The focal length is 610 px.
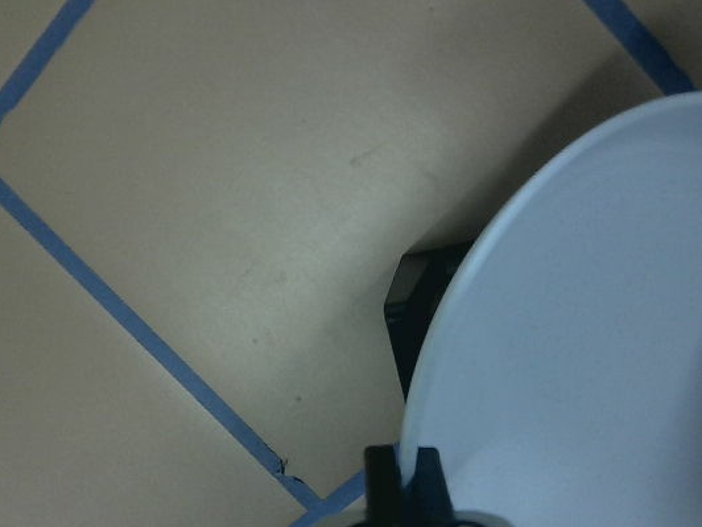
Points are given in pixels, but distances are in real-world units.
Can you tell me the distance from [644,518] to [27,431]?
281mm

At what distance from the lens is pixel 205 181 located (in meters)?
0.261

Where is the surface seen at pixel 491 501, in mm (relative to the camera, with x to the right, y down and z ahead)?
(49, 83, 213)

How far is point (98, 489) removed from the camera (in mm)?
305

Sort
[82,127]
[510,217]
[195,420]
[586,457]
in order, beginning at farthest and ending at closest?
[195,420] > [82,127] > [586,457] > [510,217]

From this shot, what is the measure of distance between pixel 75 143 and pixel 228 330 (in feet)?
0.344

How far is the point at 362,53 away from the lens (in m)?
0.239

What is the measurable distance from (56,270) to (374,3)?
183mm

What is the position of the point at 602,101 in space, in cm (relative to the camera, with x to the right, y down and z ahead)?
(9.4, -6.1, 22.9)

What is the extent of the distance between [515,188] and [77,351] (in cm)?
21.2

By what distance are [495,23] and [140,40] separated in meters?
0.142

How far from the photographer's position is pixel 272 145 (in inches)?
9.96

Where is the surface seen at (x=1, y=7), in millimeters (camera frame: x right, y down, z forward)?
(-146, -107, 257)

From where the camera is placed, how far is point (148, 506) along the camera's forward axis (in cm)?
30.3

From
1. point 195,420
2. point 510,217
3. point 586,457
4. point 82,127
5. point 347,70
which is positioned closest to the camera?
point 510,217

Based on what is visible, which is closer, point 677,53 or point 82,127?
point 677,53

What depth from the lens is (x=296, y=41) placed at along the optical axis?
242 millimetres

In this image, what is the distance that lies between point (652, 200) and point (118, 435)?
25.5cm

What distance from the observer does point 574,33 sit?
22.6 cm

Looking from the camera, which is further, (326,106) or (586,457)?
(326,106)

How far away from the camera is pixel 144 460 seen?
11.70 inches

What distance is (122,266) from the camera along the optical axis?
0.276 meters

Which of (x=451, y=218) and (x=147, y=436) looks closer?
(x=451, y=218)
